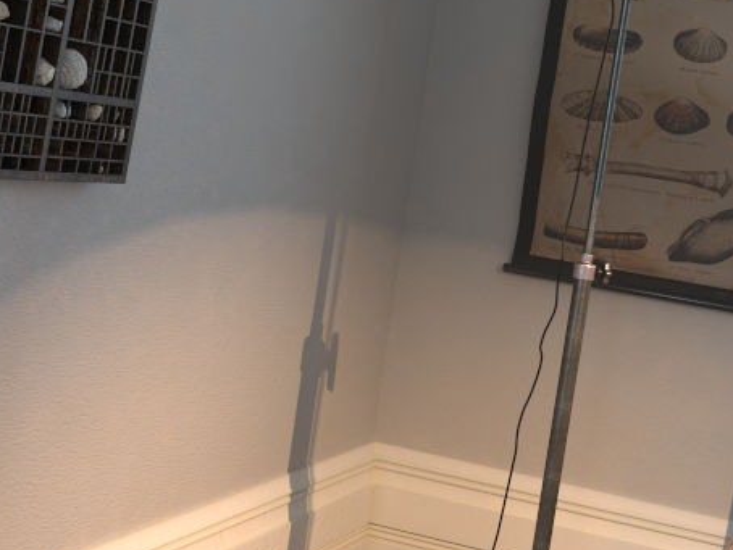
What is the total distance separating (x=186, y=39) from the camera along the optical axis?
2.69m

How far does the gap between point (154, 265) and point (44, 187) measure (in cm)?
39

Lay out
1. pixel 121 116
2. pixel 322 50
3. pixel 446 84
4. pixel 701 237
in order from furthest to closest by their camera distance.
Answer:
pixel 446 84 → pixel 701 237 → pixel 322 50 → pixel 121 116

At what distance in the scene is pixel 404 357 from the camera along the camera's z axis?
385 centimetres

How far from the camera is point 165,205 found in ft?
8.96

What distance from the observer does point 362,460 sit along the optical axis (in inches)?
149

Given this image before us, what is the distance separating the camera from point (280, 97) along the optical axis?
121 inches

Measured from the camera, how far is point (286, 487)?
3.40m

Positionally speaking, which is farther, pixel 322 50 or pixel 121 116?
pixel 322 50

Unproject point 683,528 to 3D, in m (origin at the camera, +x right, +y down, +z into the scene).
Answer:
(0.79, 0.64, 3.54)

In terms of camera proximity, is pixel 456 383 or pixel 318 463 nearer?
pixel 318 463

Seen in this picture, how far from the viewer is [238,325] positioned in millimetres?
3075

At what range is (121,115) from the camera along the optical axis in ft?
8.01

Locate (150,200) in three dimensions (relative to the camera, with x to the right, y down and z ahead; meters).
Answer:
(-0.39, -0.14, 2.68)

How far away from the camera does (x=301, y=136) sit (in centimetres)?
319

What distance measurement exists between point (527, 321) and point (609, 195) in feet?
1.31

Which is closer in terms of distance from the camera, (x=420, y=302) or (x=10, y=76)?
(x=10, y=76)

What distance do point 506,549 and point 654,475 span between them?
0.44 metres

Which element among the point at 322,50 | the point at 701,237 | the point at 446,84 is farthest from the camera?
the point at 446,84

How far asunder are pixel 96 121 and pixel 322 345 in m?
1.22

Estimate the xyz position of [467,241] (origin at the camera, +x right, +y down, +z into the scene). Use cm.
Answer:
(27, -9, 377)

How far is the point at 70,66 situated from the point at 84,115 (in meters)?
0.09

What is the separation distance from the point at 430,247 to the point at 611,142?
57 centimetres
